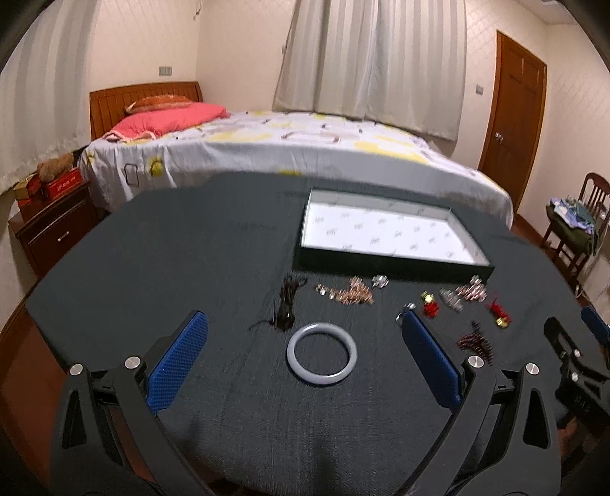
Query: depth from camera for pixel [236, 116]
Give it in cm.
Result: Roughly 155.9 centimeters from the viewpoint.
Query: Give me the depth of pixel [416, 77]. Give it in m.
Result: The depth is 1.436 meters.
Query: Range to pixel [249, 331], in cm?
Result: Its depth is about 23.5 centimeters.
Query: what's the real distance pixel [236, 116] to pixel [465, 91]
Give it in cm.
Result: My estimate is 204.7 centimeters.
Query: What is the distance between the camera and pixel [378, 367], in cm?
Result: About 20.8 centimeters.
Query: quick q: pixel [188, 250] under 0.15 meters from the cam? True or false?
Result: false
